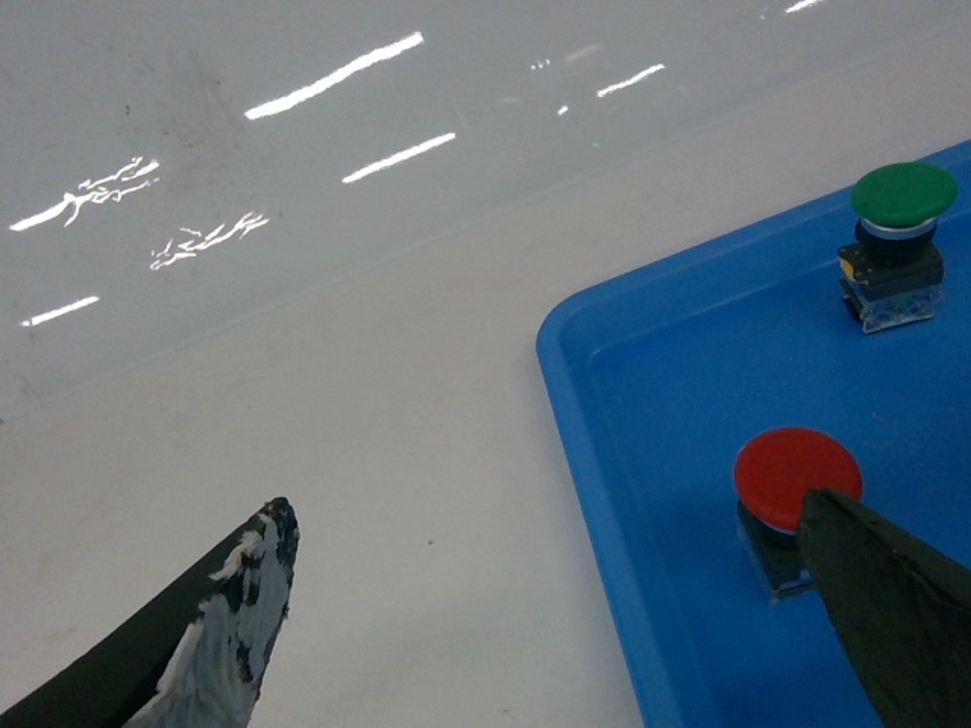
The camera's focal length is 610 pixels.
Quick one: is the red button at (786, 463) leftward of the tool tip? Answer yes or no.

No.

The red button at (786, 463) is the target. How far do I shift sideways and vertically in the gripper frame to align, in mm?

Shift 86 millimeters to the right and 54 millimeters down.

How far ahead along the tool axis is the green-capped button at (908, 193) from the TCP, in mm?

182 millimeters from the fingertips.

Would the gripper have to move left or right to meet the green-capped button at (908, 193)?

Right for the green-capped button at (908, 193).

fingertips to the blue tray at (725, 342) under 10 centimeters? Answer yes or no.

No.

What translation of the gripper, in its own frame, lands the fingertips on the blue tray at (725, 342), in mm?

The TCP reaches the blue tray at (725, 342) after a tool-frame translation of 116 millimeters to the right, 80 millimeters down and 220 millimeters forward.

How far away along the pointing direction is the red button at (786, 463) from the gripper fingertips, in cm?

It's 8.2 centimeters.

